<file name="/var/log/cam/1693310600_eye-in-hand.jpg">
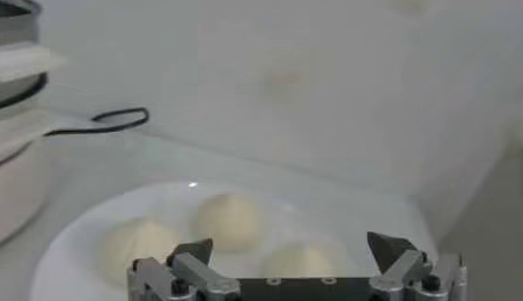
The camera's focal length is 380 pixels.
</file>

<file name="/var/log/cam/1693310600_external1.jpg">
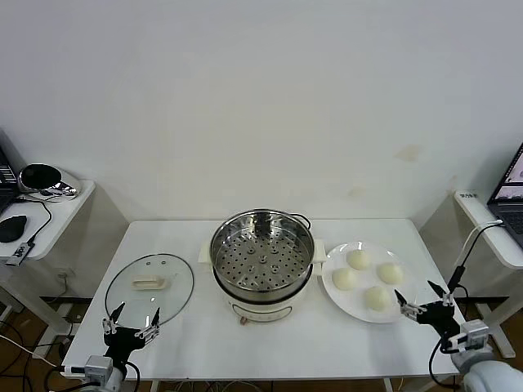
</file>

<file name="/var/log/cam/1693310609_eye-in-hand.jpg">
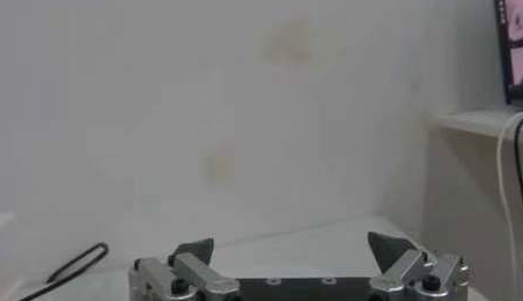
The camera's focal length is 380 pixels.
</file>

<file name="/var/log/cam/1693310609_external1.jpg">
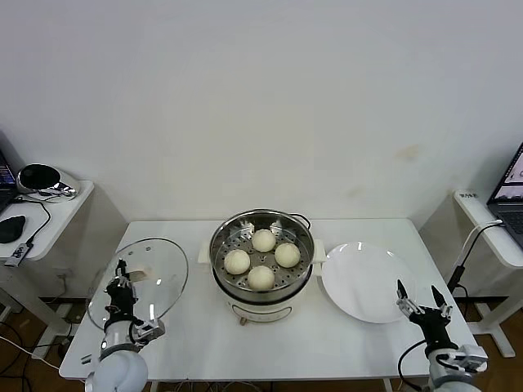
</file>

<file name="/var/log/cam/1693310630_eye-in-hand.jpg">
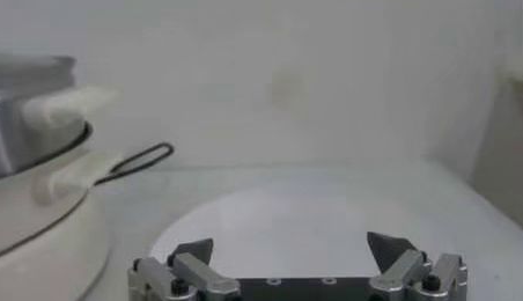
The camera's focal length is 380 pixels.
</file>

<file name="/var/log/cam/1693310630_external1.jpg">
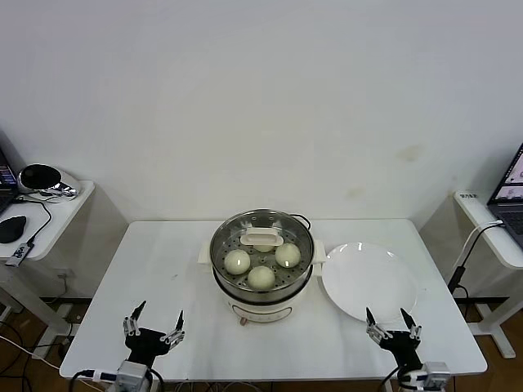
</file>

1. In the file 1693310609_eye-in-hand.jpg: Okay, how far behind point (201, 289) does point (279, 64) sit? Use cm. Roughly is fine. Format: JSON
{"result_cm": 49}
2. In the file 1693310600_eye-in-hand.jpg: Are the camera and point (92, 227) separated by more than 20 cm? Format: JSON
{"result": true}
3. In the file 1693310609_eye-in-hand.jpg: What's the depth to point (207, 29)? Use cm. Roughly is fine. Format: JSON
{"result_cm": 62}
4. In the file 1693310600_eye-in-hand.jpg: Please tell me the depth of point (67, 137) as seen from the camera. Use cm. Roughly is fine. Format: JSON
{"result_cm": 62}
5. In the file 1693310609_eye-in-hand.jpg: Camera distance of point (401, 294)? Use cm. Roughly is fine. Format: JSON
{"result_cm": 15}
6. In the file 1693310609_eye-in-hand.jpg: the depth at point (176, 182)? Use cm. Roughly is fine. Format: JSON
{"result_cm": 65}
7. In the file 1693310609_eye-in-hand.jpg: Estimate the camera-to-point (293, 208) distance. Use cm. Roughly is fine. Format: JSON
{"result_cm": 68}
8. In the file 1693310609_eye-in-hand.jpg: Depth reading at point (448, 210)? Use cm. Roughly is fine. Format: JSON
{"result_cm": 73}
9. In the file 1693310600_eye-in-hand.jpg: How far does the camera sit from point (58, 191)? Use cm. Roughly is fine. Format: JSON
{"result_cm": 50}
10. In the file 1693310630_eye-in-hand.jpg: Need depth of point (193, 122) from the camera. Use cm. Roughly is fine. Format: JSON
{"result_cm": 68}
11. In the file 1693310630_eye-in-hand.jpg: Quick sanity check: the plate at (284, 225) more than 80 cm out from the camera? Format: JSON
{"result": false}
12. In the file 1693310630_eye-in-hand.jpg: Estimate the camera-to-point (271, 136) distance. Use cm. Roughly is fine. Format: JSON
{"result_cm": 69}
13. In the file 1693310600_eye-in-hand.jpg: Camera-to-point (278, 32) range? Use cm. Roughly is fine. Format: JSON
{"result_cm": 58}
